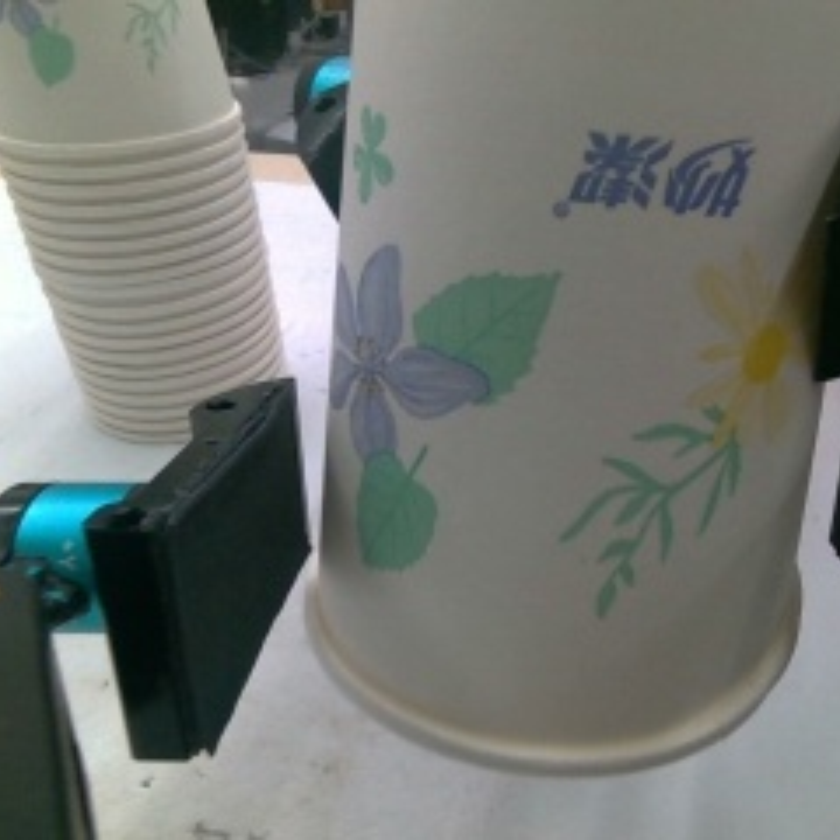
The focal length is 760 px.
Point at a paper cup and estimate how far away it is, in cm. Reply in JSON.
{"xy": [572, 393], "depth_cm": 8.0}
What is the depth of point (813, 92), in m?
0.072
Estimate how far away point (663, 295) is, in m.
0.076
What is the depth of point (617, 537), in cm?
8.6
